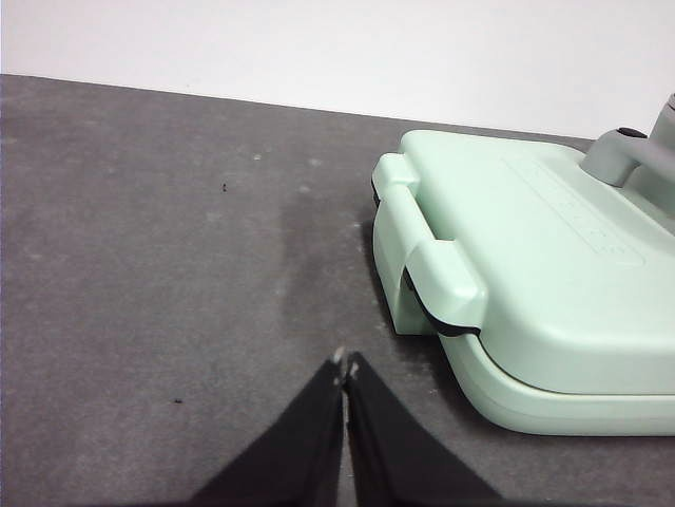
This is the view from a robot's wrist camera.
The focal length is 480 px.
Compute the lateral displacement of the lid from the center of the fingertips.
right by 4.5 inches
Along the gripper's pointing direction, how far is the fingertip plane from the lid?
approximately 4.8 inches
